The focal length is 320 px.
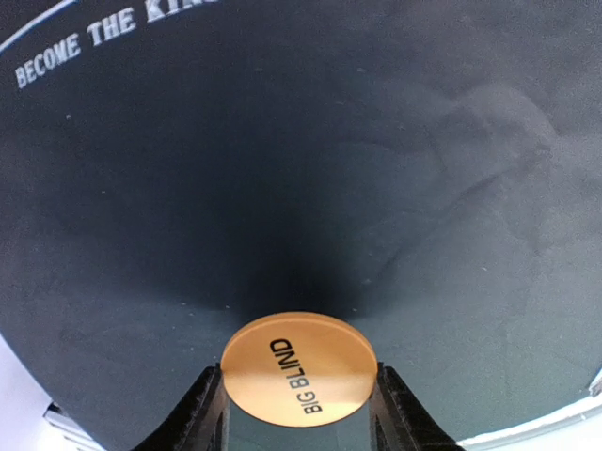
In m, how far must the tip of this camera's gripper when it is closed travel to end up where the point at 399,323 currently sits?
0.044

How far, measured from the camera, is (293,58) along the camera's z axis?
7.6 centimetres

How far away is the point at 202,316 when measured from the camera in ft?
0.381

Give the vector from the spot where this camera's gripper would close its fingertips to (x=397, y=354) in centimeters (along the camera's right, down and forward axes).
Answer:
(4.0, 0.3, 2.6)

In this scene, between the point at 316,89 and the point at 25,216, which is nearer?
the point at 316,89

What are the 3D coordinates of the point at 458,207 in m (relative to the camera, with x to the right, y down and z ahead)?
(0.049, -0.004, 0.090)

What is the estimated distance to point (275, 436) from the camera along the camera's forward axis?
154 mm

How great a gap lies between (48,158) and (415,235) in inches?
5.17

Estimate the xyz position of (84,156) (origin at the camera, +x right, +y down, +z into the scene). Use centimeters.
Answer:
(-7.3, -2.2, 9.1)

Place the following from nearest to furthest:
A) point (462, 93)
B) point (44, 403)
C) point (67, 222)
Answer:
point (462, 93) < point (67, 222) < point (44, 403)

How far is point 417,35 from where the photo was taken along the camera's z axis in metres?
0.070

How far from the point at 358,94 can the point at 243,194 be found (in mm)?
43

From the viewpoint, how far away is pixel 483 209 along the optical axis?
89 mm

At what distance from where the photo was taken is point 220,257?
0.340 ft

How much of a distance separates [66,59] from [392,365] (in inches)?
6.62

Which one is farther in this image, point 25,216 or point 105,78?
point 25,216

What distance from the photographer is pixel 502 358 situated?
0.119m

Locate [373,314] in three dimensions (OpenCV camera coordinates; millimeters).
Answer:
(27, 34, 110)

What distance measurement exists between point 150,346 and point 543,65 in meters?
0.184

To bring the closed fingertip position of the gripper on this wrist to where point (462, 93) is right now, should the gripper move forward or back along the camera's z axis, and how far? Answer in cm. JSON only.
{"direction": "back", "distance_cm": 1.8}

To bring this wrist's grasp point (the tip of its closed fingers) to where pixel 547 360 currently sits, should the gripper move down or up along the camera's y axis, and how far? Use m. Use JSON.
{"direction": "down", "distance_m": 0.020}

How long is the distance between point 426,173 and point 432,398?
0.116 meters

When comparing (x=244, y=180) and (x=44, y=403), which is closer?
(x=244, y=180)

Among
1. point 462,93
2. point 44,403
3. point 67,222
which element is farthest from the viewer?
point 44,403

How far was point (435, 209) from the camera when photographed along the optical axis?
0.299 feet

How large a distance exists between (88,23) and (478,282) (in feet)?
0.513

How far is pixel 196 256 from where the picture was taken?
4.11 inches
